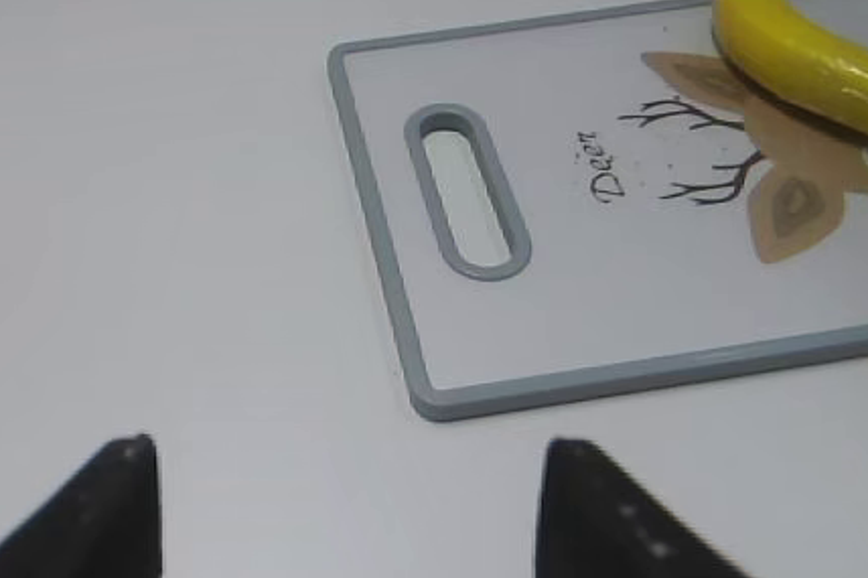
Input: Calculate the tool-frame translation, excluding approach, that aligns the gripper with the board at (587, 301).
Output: It's 10.2cm to the right and 8.9cm down in the gripper's frame.
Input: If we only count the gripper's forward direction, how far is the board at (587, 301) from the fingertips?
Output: Looks like 26.7cm.
